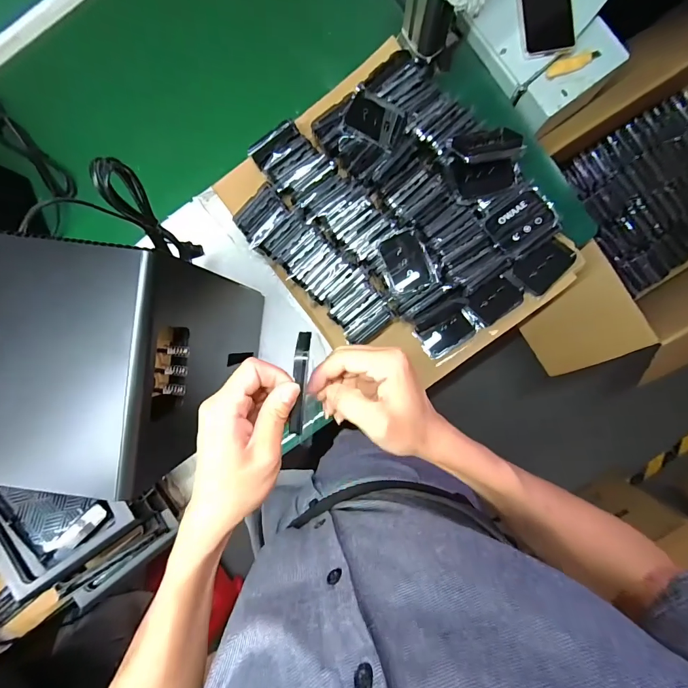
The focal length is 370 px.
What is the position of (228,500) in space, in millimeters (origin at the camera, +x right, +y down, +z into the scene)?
(-83, 113, 266)

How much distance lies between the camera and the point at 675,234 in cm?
85.8

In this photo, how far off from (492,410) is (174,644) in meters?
1.520

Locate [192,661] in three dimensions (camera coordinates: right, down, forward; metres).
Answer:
(-0.123, 0.258, 0.299)

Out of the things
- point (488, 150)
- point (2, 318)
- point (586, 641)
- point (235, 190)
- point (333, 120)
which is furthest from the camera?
point (235, 190)

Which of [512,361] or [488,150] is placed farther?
[512,361]

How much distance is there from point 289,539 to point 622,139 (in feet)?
3.602

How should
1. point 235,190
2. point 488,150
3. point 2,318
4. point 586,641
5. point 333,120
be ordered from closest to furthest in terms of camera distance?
point 586,641 → point 2,318 → point 488,150 → point 333,120 → point 235,190

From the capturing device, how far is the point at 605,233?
88.5 cm

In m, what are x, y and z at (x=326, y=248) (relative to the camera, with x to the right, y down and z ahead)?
(-0.028, -0.147, 0.568)

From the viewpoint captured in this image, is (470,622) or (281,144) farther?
(281,144)

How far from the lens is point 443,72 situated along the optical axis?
2.012ft

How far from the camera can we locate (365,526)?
0.289 meters

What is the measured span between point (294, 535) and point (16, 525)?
1.690 feet

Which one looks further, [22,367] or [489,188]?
[489,188]

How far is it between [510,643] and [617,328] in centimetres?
68.3

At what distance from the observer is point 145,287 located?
0.292 metres

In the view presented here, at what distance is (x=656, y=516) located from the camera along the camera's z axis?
113.0cm

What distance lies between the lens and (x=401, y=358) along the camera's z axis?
30.5 centimetres

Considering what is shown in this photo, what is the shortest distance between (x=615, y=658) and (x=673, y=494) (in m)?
1.682

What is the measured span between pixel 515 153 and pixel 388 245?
0.208 m

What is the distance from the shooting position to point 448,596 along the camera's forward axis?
21.4cm

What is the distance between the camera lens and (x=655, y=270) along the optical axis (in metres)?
0.853
